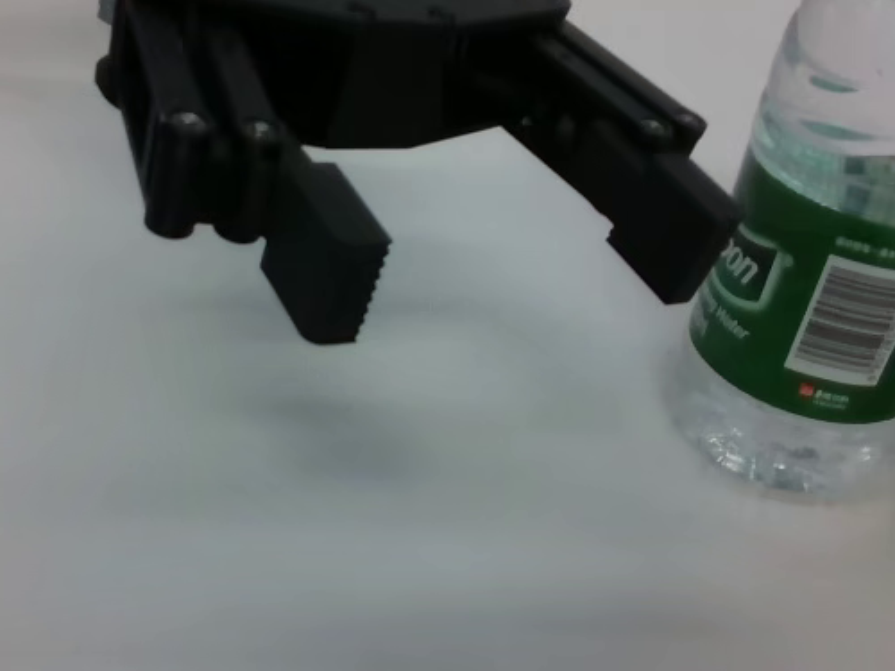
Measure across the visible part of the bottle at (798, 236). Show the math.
Physical size ~ 11.8 cm
Edge pixels: (798, 8), (798, 491)
Size in the image = 491 - 8 = 483 px
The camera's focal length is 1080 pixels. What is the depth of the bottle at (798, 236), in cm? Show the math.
Depth = focal length * physical size / size in the image = 1080 * 11.8 / 483 = 26.4 cm
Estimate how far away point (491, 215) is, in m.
0.382
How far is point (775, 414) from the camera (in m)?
0.265
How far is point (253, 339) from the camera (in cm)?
31.5
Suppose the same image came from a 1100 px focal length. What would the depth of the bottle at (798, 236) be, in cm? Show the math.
Depth = focal length * physical size / size in the image = 1100 * 11.8 / 483 = 26.9 cm
